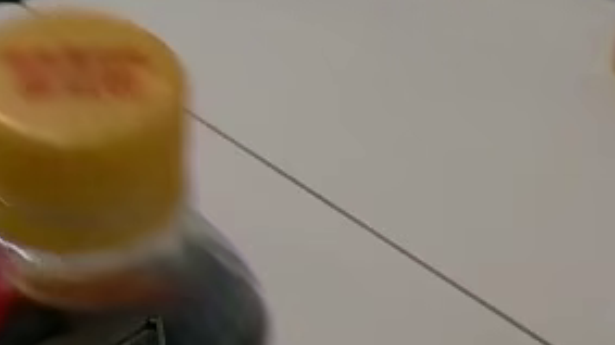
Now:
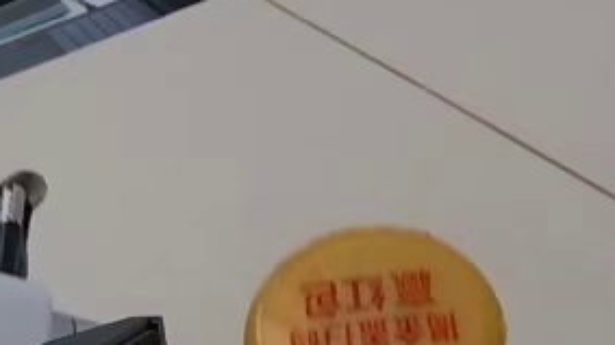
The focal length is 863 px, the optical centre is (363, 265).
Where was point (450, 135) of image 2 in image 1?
[211, 158]
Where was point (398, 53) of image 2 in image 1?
hidden
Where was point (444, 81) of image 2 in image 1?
[211, 111]
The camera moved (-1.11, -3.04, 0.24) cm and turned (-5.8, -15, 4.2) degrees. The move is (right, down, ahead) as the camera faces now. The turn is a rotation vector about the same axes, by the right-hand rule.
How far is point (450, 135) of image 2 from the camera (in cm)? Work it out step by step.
Same point in image 1: (211, 158)
Lens distortion: small
Without the rotation = (211, 158) rotated by (5.8, 15, -4.2) degrees = (427, 73)
Parallax in y = 73 - 135 = -62 px
Pixels from centre = 73 - 265 = -192 px
Depth = (focal length * move down - pixels from centre * move ahead) / parallax = (863 * (-3.04) - (-192) * 0.24) / (-62) = (-2623.52 - (-46.08)) / (-62) = -2577.44 / (-62) = 41.6 cm
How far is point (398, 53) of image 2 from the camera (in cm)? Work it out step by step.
Same point in image 1: hidden, so can't triangulate
Estimated depth ~ 49.1 cm
